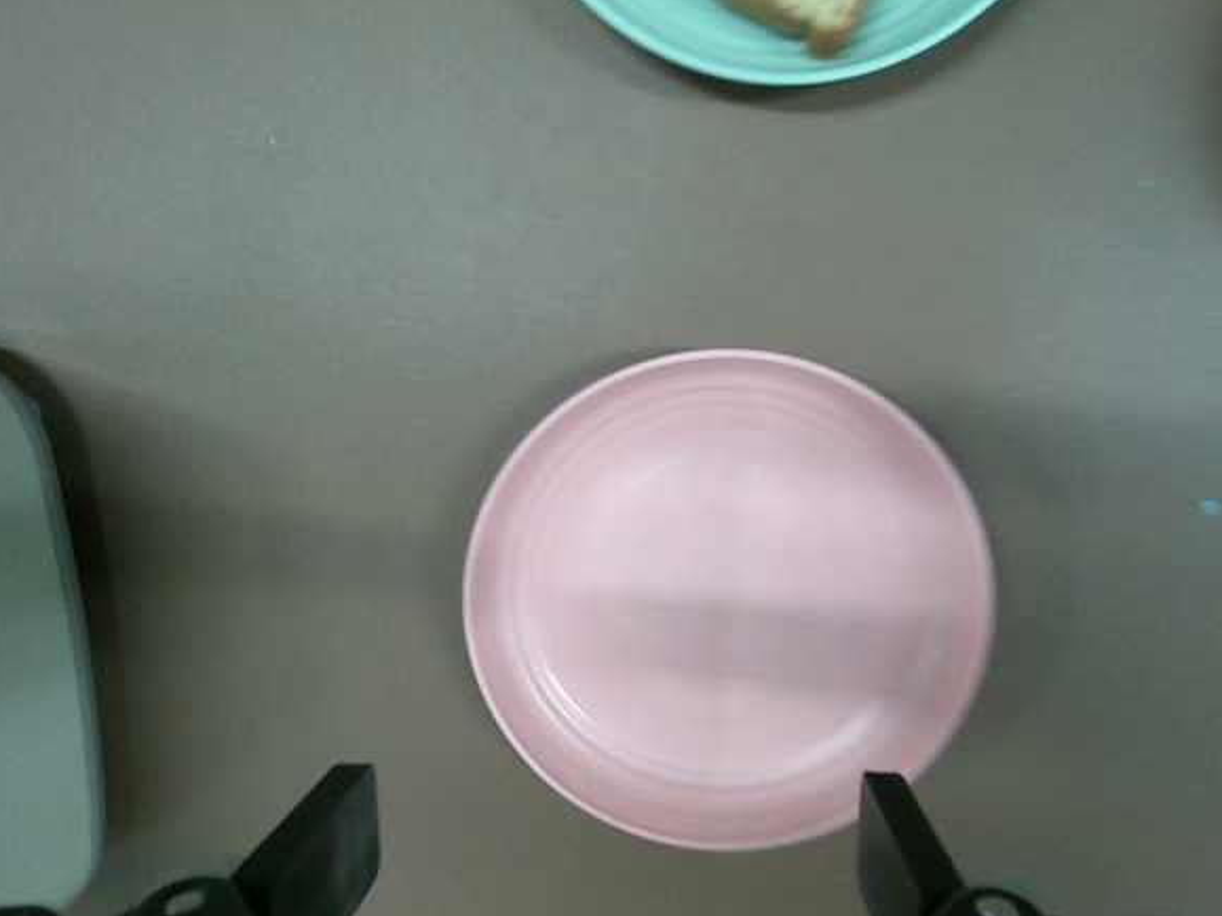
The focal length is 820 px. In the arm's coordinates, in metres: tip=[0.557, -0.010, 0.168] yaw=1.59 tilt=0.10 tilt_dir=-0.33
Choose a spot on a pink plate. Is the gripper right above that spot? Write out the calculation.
Pink plate: at (729, 581)
Spot straight below the gripper: (659, 587)
Offset right in the image ≈ 0.028 m
Offset up in the image ≈ 0.002 m
Image right, in the arm's axes = (cos(yaw), sin(yaw)) = (cos(1.59), sin(1.59)) = (-0.019, 1.000)
Image up, in the arm's axes = (-sin(yaw), cos(yaw)) = (-1.000, -0.019)
Move = offset right × image right + offset up × image up = 0.028 × (-0.019, 1.000) + 0.002 × (-1.000, -0.019) = (-0.003, 0.028) m
Goal = tip + move = (0.557, -0.010) + (-0.003, 0.028) = (0.554, 0.018) m
Distance to move = √((-0.003)² + 0.028²) = 0.028 m
Lined up (within 0.02 m)? 0.028 ≥ 0.02, so no
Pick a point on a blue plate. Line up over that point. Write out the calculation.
Blue plate: at (691, 28)
Spot straight below the gripper: (659, 587)
Offset right in the image ≈ 0.017 m
Offset up in the image ≈ 0.203 m
Image right, in the arm's axes = (cos(yaw), sin(yaw)) = (cos(1.59), sin(1.59)) = (-0.019, 1.000)
Image up, in the arm's axes = (-sin(yaw), cos(yaw)) = (-1.000, -0.019)
Move = offset right × image right + offset up × image up = 0.017 × (-0.019, 1.000) + 0.203 × (-1.000, -0.019) = (-0.203, 0.013) m
Goal = tip + move = (0.557, -0.010) + (-0.203, 0.013) = (0.354, 0.003) m
Distance to move = √((-0.203)² + 0.013²) = 0.203 m
Lined up to begin with (within 0.02 m)? 0.203 ≥ 0.02, so no
